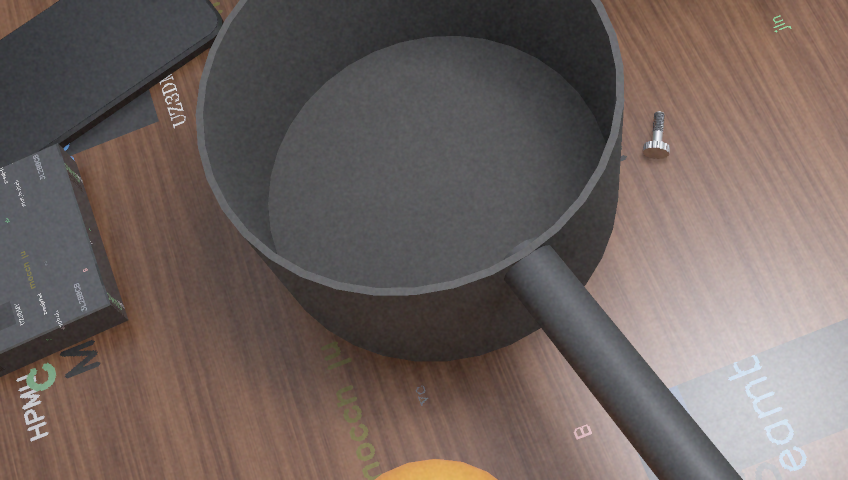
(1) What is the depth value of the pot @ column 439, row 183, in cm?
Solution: approx. 57 centimetres
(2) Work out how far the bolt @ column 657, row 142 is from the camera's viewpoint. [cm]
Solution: approx. 56 centimetres
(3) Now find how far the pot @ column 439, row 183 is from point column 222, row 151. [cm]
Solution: approx. 11 centimetres
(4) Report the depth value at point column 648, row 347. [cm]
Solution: approx. 54 centimetres
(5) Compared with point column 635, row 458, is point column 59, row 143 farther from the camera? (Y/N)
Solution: Y
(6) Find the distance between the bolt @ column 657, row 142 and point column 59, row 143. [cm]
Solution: approx. 29 centimetres
